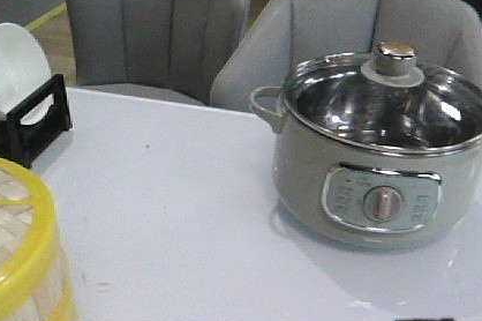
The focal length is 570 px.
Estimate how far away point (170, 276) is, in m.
0.586
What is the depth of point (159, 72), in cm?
154.9
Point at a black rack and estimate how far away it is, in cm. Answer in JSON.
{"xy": [13, 141], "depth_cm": 66.6}
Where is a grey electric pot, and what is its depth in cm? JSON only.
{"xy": [352, 173], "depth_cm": 56.5}
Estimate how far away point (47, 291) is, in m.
0.418
